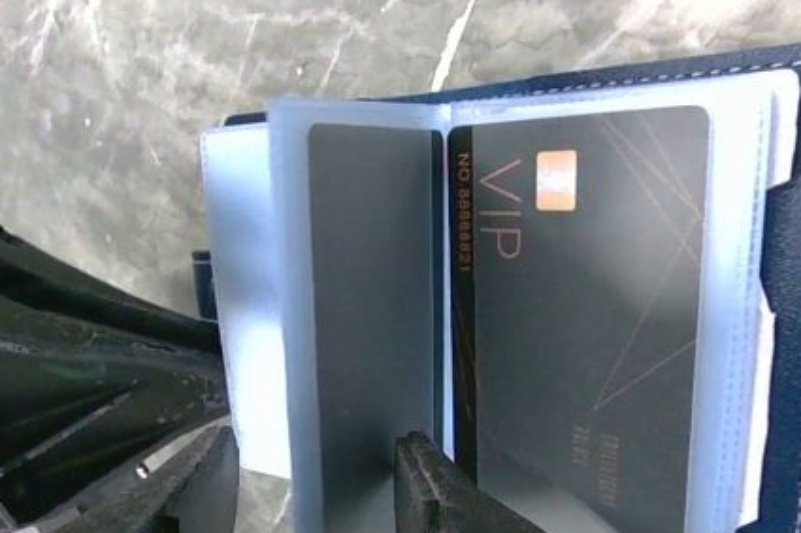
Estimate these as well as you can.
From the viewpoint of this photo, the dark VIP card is 13.6 centimetres away.
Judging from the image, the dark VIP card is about 7.4 centimetres long.
